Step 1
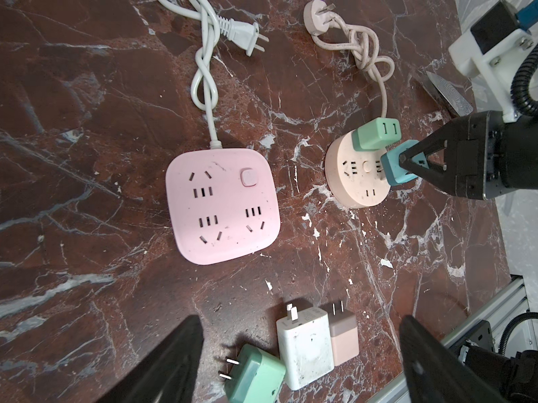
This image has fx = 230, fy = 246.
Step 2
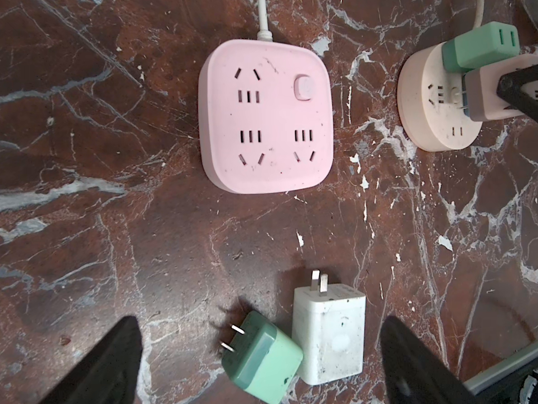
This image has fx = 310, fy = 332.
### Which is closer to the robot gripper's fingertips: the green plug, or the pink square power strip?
the pink square power strip

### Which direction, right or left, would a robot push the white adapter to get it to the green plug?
right

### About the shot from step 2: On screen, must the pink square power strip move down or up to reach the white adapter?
down

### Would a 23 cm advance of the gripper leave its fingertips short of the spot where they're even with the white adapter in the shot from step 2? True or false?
false

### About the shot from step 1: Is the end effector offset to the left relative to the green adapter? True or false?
false

